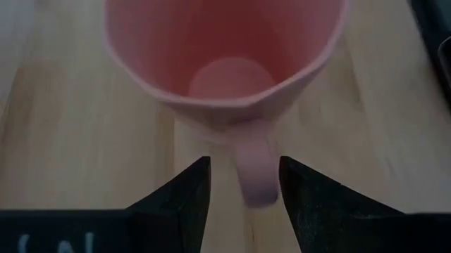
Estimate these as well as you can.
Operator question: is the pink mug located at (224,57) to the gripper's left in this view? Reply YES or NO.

YES

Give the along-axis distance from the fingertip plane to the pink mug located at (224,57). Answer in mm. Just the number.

81

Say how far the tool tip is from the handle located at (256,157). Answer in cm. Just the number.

3

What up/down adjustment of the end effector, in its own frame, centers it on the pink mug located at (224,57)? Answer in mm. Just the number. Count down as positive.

-48

